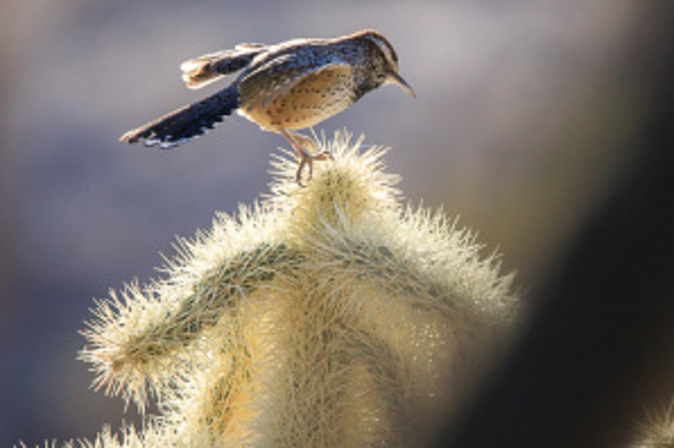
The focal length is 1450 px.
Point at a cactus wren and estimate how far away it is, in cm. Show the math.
Position in the image: (281, 89)
Opposite edges: (121, 139), (396, 59)
Apparent size = sqrt((396 - 121)**2 + (139 - 59)**2) = 286 px
Actual size ~ 17.0 cm
Distance = focal length * actual size / apparent size = 1450 * 17.0 / 286 = 86.2 cm
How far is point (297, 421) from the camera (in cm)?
73.6
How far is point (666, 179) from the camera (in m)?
0.41
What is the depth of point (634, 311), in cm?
40.7
